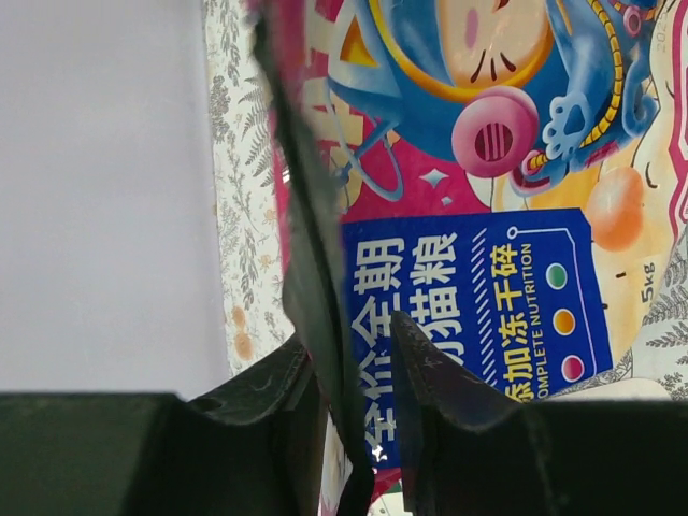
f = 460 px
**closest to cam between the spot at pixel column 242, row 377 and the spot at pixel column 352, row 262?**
the spot at pixel column 242, row 377

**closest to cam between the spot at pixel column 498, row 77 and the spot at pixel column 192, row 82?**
the spot at pixel column 498, row 77

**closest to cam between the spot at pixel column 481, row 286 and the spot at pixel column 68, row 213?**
the spot at pixel column 481, row 286

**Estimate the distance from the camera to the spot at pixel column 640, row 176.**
20.3cm

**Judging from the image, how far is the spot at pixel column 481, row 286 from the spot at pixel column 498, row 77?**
7.6cm

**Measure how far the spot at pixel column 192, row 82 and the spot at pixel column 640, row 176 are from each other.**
55.0cm

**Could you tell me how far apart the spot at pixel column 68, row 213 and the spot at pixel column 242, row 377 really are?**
50.9cm

